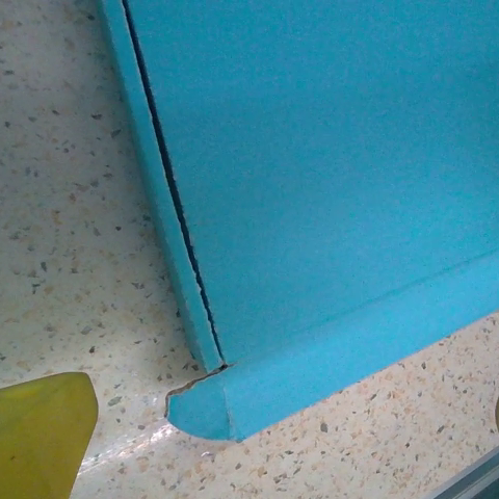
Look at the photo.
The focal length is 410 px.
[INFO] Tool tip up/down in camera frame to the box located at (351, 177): up
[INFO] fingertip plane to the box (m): 0.081
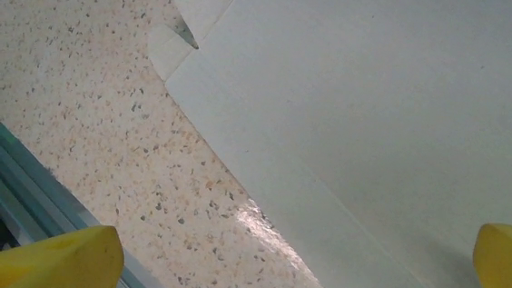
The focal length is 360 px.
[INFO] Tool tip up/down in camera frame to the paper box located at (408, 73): up
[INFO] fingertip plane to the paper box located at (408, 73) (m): 0.060
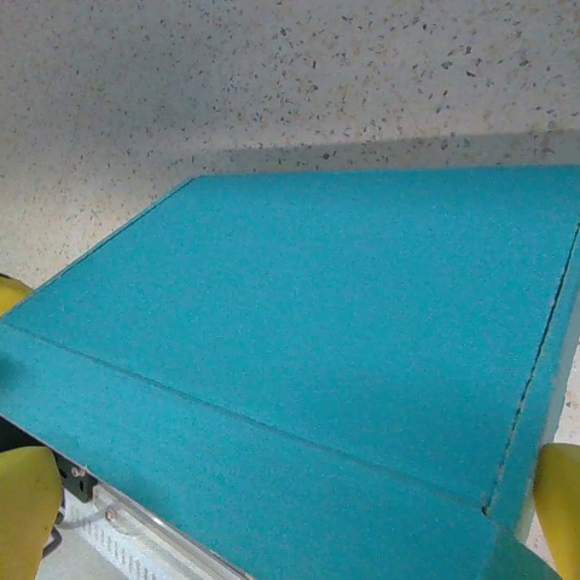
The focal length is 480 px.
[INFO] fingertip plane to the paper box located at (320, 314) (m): 0.046
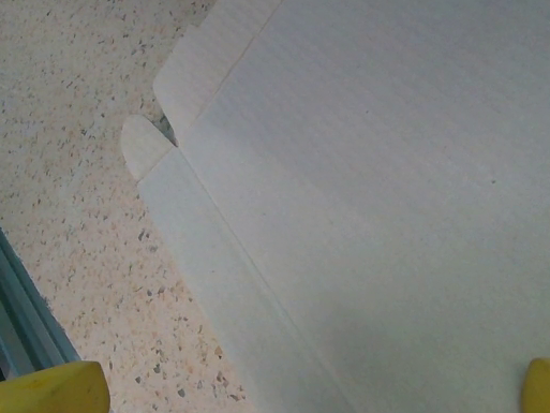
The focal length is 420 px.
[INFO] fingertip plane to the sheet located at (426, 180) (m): 0.045
